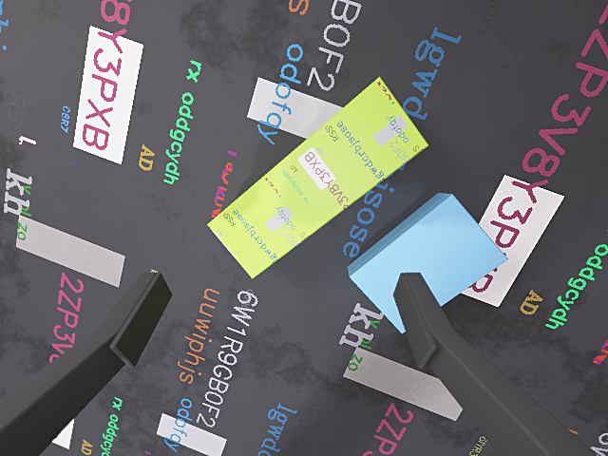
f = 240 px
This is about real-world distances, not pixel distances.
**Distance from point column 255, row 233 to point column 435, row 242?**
About 4 inches

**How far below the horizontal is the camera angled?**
About 78 degrees

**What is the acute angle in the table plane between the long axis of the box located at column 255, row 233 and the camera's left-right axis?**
About 39 degrees

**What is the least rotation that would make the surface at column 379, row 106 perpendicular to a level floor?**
About 90 degrees

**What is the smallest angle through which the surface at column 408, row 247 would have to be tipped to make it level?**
About 0 degrees

